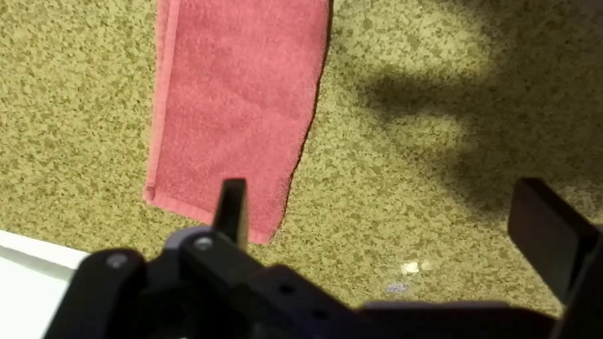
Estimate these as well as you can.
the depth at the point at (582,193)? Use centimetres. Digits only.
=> 44.5
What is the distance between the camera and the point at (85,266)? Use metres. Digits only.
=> 0.105
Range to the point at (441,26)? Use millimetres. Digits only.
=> 394
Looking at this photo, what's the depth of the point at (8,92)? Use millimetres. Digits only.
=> 480
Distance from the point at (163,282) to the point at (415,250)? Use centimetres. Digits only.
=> 41.9
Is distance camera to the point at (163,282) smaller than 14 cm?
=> yes
